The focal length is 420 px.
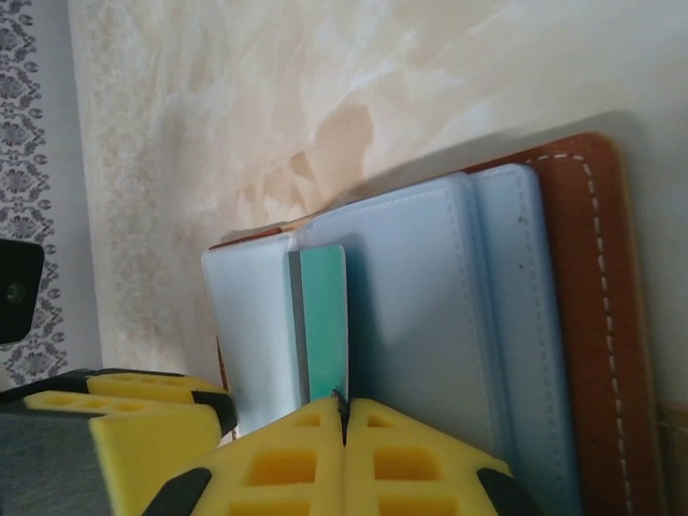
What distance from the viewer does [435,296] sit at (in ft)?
0.25

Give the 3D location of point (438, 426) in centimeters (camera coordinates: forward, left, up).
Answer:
(8.1, -1.8, -3.2)

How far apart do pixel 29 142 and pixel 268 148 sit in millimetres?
567

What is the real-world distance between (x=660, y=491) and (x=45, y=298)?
664mm

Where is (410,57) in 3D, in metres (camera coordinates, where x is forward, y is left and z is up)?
(0.093, -0.015, 0.045)

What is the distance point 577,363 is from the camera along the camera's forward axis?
0.07m

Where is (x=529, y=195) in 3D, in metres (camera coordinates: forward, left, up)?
(0.067, -0.029, 0.011)

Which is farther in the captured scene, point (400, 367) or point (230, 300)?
point (230, 300)

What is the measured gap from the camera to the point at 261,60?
14.5 centimetres

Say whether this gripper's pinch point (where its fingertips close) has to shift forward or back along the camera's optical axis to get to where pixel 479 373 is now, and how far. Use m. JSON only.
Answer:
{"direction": "back", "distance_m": 0.021}

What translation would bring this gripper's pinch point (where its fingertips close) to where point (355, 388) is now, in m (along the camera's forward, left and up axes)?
(0.009, -0.002, 0.005)

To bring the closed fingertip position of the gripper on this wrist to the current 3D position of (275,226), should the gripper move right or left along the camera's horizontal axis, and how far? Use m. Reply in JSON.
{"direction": "left", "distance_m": 0.025}

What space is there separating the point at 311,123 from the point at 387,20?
1.47 inches

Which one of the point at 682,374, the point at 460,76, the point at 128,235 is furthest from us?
the point at 128,235

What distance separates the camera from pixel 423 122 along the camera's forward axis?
9.2cm

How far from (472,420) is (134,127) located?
0.999ft

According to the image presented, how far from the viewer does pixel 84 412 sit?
0.13 meters

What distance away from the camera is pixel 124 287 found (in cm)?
37.9

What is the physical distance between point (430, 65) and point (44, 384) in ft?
0.62

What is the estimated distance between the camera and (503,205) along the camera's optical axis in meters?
0.07

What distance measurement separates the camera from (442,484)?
5.9 cm

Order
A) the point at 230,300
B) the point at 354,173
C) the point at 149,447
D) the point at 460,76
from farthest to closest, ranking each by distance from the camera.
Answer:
1. the point at 230,300
2. the point at 149,447
3. the point at 354,173
4. the point at 460,76

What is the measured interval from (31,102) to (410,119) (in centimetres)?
64.6

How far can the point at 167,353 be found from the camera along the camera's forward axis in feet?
0.92

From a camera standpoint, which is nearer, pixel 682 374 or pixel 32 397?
pixel 682 374

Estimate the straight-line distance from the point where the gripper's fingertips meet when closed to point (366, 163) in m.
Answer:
0.06

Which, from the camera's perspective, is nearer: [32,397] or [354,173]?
[354,173]
